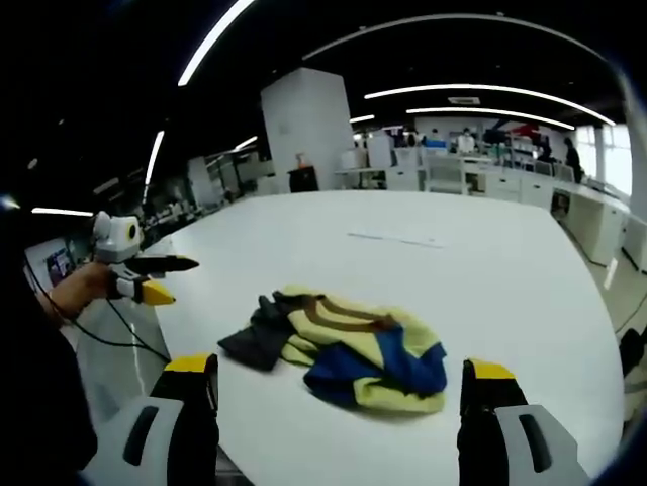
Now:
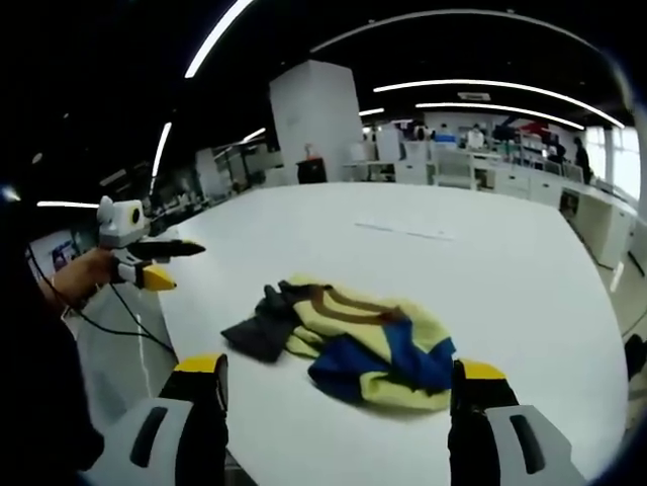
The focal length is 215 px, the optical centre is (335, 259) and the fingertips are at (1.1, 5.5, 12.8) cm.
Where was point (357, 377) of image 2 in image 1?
[351, 382]
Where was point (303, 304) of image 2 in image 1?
[297, 313]
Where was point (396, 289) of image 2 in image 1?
[388, 296]
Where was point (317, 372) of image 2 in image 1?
[312, 379]
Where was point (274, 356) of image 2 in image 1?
[270, 365]
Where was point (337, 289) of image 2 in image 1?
[330, 298]
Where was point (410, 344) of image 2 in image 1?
[402, 350]
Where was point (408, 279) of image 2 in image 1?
[400, 287]
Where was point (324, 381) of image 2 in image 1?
[318, 387]
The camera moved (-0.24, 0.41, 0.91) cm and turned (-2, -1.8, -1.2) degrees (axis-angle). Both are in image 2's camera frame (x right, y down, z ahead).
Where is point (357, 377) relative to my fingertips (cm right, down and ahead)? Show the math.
Same point in image 1: (351, 382)
Lens distortion: too large to triangulate
Depth by eye: about 20.5 cm
Right of the camera: about 2.4 cm
Down from the camera: about 12.6 cm
From the fingertips = (right, down, depth) - fingertips = (2.4, 12.6, 20.5) - (1.1, 5.5, 12.8) = (1.3, 7.1, 7.7) cm
Would the fingertips close on that exact spot? no
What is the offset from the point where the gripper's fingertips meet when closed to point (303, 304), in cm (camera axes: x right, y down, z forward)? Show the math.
Same point in image 1: (297, 313)
Lens distortion: small
With the camera's turn undone = (297, 313) rotated by (2, 1.8, 1.2) degrees = (303, 304)
Shift in x = 303 - 303 = 0 px, too small to triangulate
Depth by eye: about 31.2 cm
Right of the camera = (x - centre x) * depth / focal length = (303 - 335) * 31.2 / 215 = -4.6 cm
Down from the camera = (y - centre y) * depth / focal length = (304 - 259) * 31.2 / 215 = 6.5 cm
From the fingertips = (right, down, depth) - fingertips = (-4.6, 6.5, 31.2) - (1.1, 5.5, 12.8) = (-5.7, 1.0, 18.4) cm
Would the fingertips close on that exact spot? no
